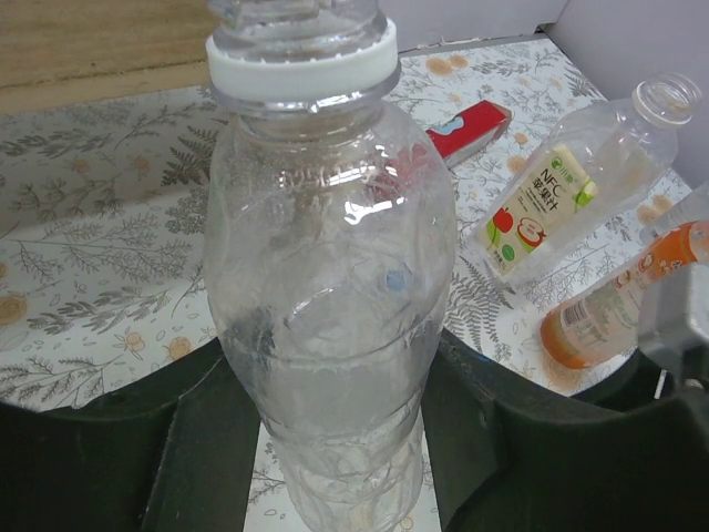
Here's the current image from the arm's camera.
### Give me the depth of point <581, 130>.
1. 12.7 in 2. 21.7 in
1

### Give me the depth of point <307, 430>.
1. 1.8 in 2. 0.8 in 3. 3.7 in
3

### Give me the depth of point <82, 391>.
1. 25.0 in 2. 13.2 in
2

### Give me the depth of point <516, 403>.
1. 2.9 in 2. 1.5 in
1

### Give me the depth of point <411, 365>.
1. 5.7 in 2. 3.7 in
2

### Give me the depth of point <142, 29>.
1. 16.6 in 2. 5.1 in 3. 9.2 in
3

